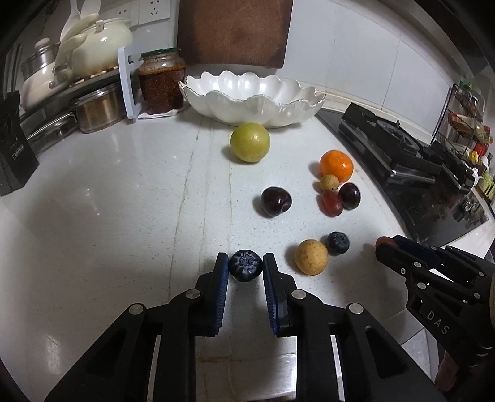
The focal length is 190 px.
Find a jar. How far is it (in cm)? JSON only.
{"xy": [162, 70], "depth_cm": 26.2}
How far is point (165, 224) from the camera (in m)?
0.162
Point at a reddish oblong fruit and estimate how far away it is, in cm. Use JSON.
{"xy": [334, 207], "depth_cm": 17.6}
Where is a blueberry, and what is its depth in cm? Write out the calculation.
Pixel: (244, 264)
Edges: (233, 277), (256, 254)
Size in the image = √((256 − 233)² + (277 − 254)²) = 33 px
Actual size ≈ 2.1 cm
Distance from the camera = focal length × actual size ÷ size in the image = 190 × 2.1 ÷ 33 = 12.1 cm
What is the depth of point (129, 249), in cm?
14.0
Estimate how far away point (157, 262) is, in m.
0.136
